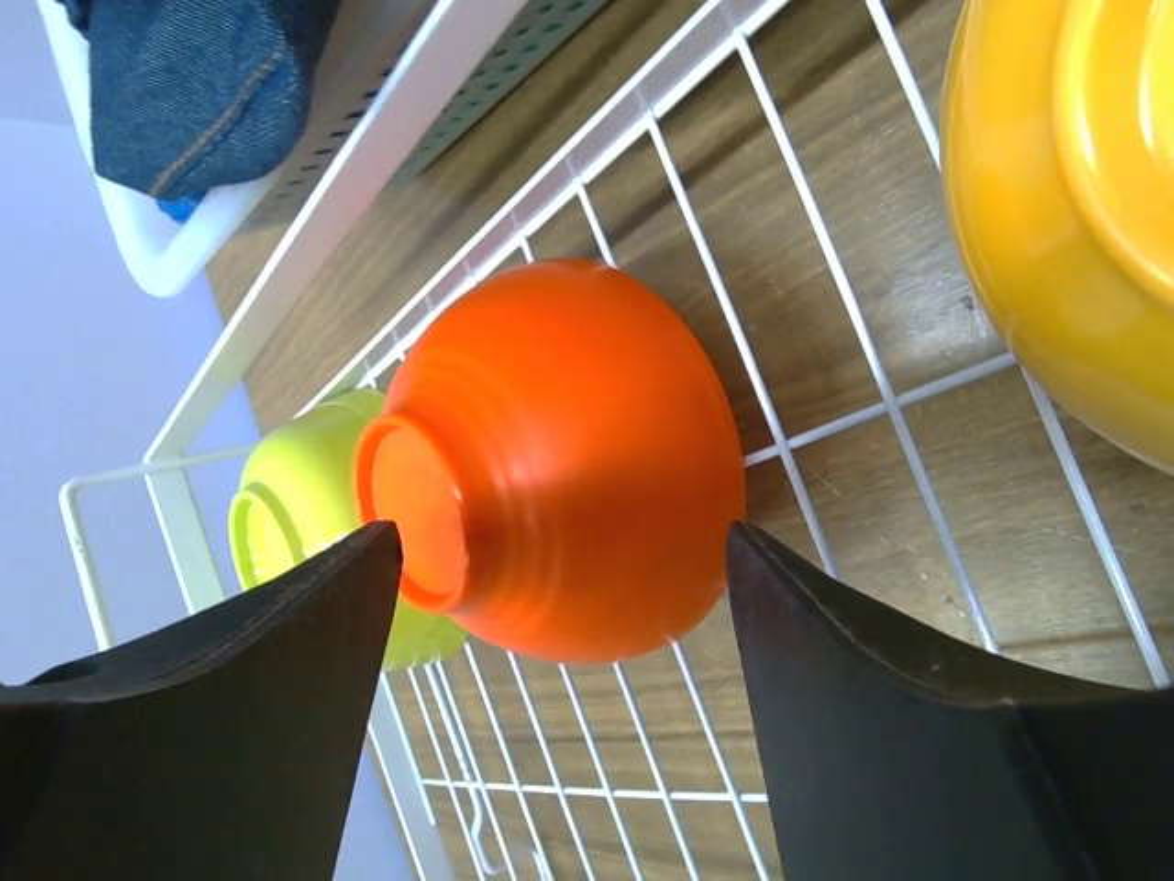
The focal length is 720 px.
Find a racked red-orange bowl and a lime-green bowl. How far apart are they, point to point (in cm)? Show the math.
Racked red-orange bowl: pixel (569, 459), depth ≈ 15.2 cm
Lime-green bowl: pixel (294, 533), depth ≈ 23.7 cm
Difference across the image ≈ 9.7 cm
Depth difference = 23.7 − 15.2 = 8.5 cm
Straight-line distance = √(difference across the image² + depth difference²) = √(9.7² + 8.5²) = 12.9 cm
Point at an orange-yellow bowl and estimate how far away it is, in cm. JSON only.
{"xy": [1063, 221], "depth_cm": 7.9}
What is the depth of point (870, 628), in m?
0.088
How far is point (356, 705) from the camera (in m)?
0.124
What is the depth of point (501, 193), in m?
0.271
